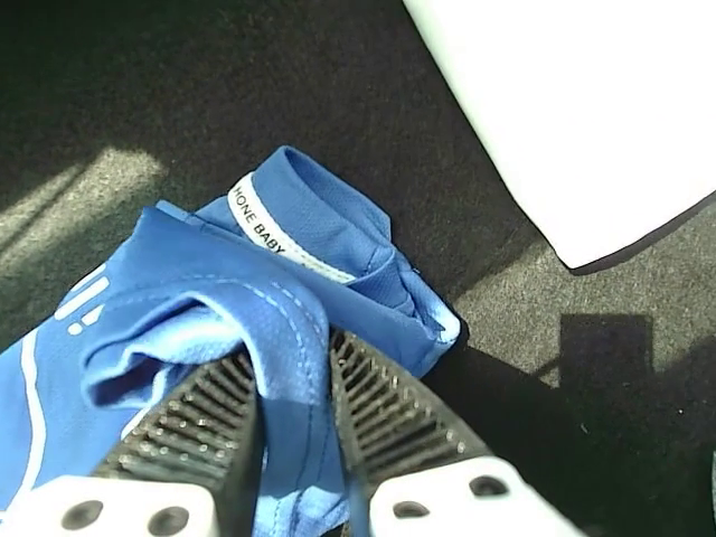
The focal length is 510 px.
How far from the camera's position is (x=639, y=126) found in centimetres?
16.8

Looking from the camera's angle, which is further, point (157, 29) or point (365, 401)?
point (157, 29)

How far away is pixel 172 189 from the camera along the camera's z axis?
181 millimetres

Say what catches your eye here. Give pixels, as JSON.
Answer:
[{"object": "blue shirt", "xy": [213, 291]}]

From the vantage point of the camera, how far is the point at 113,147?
0.591 ft

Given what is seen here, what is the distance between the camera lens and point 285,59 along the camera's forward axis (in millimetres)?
180

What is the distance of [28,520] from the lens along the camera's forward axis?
0.07 metres

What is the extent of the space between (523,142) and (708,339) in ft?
0.33

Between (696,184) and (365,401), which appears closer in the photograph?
(365,401)

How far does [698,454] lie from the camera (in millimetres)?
187

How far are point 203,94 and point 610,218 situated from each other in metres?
0.14

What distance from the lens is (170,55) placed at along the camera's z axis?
18.0 cm

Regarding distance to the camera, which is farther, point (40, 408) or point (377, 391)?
point (40, 408)

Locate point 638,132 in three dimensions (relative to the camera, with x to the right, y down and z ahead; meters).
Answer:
(0.096, -0.042, 0.168)

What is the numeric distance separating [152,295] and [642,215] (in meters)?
0.15

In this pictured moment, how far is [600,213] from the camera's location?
6.64 inches

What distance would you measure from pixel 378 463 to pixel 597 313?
0.13m

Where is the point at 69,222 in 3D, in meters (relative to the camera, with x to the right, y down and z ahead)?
(-0.097, -0.014, 0.180)
